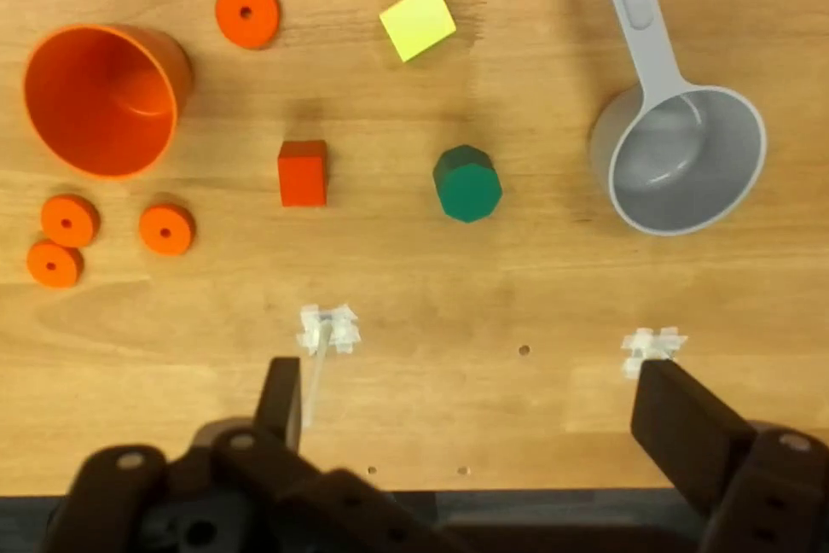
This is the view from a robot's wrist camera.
how wide the green block at (470,185) is, in m? -> 0.037 m
From where this photo was taken, how far away is the yellow block at (417,26), in m? -> 0.347 m
Calculate the distance from the yellow block at (417,26) to the green block at (470,185). Give it in m. -> 0.095 m
